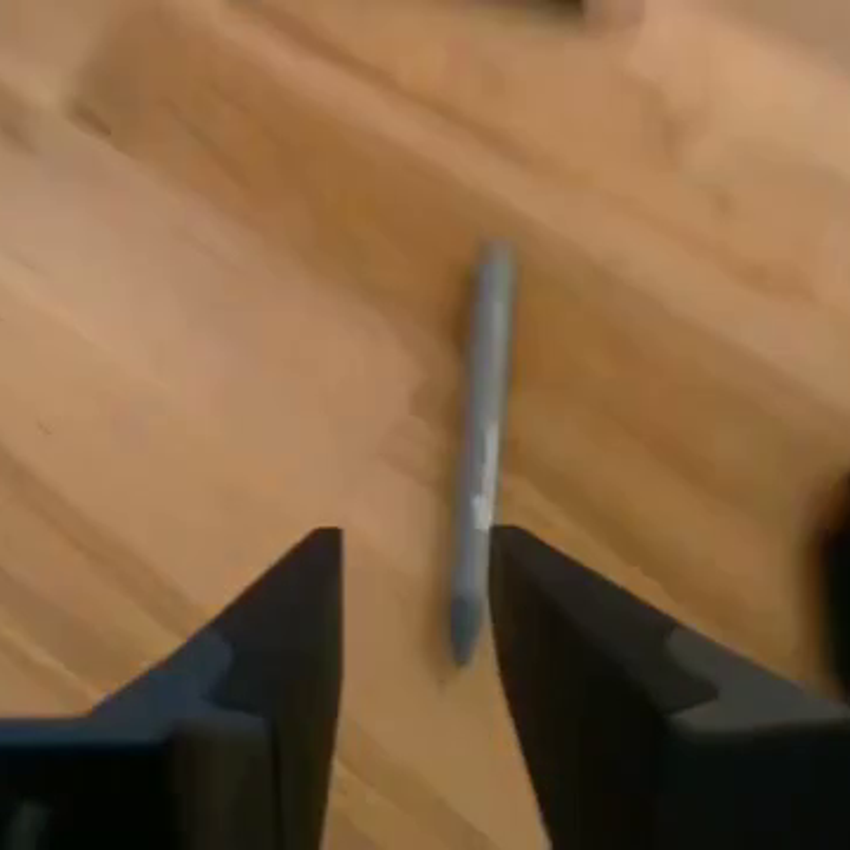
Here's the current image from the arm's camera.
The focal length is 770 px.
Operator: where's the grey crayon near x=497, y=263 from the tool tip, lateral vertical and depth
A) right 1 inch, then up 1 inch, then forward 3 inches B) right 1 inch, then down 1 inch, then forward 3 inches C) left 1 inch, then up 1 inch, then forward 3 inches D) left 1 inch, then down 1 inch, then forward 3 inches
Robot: A
